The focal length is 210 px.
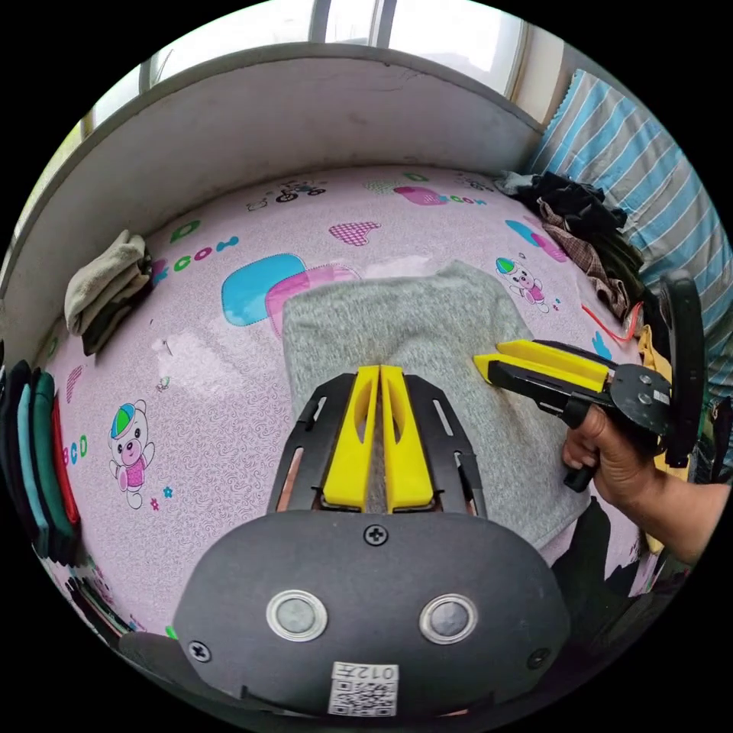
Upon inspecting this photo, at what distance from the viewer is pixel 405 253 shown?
1.250ft

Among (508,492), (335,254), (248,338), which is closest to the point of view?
(508,492)

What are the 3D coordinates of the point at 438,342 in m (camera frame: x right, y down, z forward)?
(0.080, -0.034, 0.238)

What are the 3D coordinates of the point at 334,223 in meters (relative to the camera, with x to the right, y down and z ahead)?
(-0.077, -0.334, 0.413)

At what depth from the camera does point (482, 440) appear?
0.195 metres

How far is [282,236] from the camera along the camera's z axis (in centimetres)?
38.5

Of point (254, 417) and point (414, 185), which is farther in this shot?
point (414, 185)

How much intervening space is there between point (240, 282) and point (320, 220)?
0.795 feet

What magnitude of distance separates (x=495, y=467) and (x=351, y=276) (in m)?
0.342

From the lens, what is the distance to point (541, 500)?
0.544 feet

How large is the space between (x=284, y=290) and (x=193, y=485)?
316mm

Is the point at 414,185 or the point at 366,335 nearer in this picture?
the point at 366,335

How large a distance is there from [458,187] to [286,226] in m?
0.717

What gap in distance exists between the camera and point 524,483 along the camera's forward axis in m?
0.174

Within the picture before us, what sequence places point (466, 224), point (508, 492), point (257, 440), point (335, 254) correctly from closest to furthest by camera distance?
point (508, 492)
point (257, 440)
point (335, 254)
point (466, 224)

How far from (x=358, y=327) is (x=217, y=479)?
0.247 metres

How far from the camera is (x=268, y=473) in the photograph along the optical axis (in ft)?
0.704

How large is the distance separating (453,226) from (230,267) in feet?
1.736

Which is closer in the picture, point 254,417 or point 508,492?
point 508,492

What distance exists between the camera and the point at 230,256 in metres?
0.356

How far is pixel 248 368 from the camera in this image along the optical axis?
263mm

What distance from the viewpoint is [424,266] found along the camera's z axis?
1.214 ft

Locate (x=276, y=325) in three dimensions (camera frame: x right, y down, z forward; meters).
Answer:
(-0.134, -0.068, 0.293)
